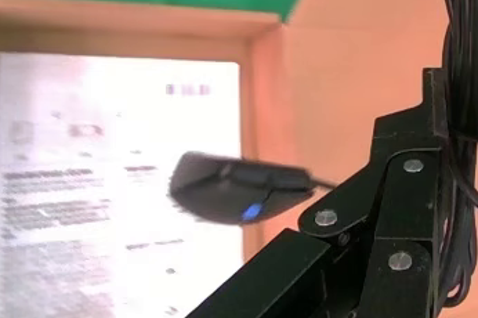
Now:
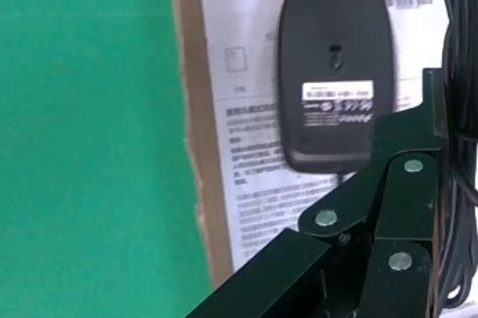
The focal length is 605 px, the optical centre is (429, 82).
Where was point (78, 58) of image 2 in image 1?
out of view
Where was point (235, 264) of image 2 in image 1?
out of view
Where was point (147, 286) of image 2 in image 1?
out of view
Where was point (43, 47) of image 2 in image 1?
out of view
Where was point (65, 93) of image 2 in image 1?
out of view
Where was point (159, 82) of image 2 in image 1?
out of view
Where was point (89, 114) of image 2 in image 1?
out of view
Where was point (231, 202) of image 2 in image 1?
out of view
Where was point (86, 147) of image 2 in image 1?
out of view
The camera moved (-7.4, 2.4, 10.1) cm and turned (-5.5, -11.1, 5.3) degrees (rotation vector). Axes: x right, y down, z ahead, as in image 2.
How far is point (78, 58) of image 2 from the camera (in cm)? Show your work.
Match in image 1: out of view, so can't triangulate
Depth ≈ 27.1 cm
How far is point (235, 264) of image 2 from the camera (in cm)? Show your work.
Match in image 1: out of view, so can't triangulate
Depth ≈ 29.1 cm
